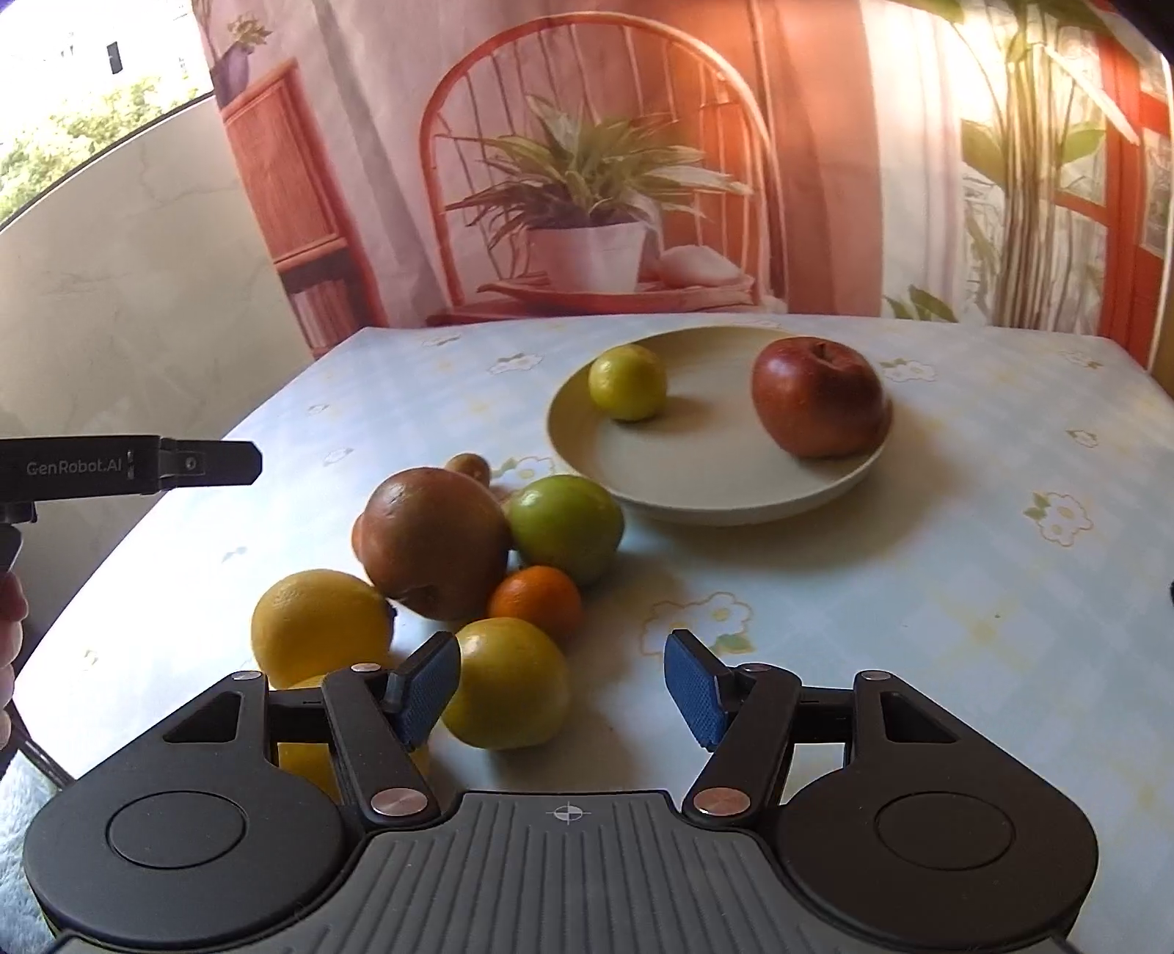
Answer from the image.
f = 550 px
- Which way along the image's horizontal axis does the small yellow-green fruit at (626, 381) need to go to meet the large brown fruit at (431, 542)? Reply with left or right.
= left
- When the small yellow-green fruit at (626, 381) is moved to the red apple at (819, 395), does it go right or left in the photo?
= right
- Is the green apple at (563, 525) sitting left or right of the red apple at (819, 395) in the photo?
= left
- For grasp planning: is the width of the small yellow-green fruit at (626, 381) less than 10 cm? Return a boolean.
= True
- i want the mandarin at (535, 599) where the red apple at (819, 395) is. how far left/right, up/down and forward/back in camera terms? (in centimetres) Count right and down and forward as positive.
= 12.7, -8.5, 2.6
